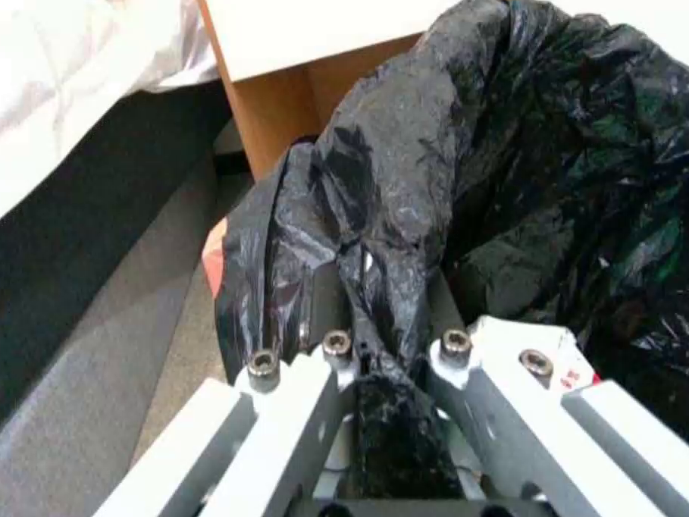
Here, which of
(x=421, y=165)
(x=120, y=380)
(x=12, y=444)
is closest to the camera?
(x=421, y=165)

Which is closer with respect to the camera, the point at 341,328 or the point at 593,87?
the point at 341,328

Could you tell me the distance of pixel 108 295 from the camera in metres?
0.485

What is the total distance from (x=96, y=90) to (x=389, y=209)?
39.0 centimetres

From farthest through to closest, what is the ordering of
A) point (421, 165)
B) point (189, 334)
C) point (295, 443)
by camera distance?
1. point (189, 334)
2. point (421, 165)
3. point (295, 443)

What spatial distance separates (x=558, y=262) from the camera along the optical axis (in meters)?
0.204

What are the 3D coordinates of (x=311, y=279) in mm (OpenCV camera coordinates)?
(-11, 5, 123)

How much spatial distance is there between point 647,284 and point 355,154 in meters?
0.173

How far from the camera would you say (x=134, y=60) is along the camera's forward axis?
394 millimetres

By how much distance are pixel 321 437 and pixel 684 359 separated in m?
0.204

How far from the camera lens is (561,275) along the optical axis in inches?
8.10

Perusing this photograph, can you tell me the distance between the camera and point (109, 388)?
0.472 metres

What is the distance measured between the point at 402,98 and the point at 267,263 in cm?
6.3

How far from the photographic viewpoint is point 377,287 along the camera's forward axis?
10.4 centimetres

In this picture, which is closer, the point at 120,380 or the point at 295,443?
the point at 295,443

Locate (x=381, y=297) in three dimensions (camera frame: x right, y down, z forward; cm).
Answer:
(1.0, 0.8, 10.3)

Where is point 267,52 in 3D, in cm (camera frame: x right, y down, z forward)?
(-10.6, -21.3, 50.5)

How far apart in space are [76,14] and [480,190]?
0.378 metres

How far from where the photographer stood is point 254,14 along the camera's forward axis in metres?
0.479

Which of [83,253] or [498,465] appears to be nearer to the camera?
[498,465]

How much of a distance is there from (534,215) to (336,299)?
0.139 m

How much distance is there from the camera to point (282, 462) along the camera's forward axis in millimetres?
67

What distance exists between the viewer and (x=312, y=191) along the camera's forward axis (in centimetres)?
14.0
